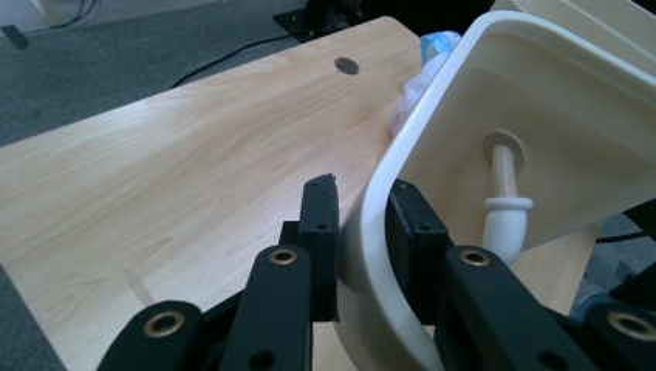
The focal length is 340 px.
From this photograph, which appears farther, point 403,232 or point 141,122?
point 141,122

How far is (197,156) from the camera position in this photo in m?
0.425

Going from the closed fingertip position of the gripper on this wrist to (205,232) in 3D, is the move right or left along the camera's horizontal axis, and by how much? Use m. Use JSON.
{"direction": "left", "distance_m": 0.147}

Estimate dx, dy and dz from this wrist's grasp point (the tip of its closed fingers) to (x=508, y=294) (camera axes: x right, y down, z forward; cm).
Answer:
(2.2, 1.2, -5.4)

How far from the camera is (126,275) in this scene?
32.8cm

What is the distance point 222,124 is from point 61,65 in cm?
120.2

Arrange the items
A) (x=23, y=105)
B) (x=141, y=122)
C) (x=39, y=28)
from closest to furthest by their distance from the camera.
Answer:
(x=141, y=122) < (x=23, y=105) < (x=39, y=28)

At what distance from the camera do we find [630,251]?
1610 millimetres

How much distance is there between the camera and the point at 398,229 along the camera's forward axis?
0.273ft

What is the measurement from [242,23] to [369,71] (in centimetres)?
131.0

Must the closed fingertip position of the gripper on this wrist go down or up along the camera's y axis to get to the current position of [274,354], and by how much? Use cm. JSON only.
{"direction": "down", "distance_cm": 1.7}

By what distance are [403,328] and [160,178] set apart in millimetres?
390

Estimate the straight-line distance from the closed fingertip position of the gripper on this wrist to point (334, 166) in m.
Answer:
0.370

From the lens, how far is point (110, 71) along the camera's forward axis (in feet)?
4.220

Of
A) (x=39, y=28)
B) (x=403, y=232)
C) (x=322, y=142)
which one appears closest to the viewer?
(x=403, y=232)

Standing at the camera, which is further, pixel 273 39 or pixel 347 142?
pixel 273 39

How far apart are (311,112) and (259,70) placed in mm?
116

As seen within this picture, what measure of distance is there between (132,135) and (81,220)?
4.83 inches

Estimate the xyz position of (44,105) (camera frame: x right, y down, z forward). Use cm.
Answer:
(-96.0, -27.1, 112.7)

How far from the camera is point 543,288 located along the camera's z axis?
18.44 inches

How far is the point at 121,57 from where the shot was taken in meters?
1.341

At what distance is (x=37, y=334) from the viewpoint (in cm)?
78.2

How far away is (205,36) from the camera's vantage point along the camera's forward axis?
1.552 metres

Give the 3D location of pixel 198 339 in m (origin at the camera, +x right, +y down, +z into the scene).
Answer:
(-0.022, 0.026, 0.056)

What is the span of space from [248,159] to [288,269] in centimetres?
39.3

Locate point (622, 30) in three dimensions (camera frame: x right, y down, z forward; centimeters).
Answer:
(25.9, -13.7, 29.4)
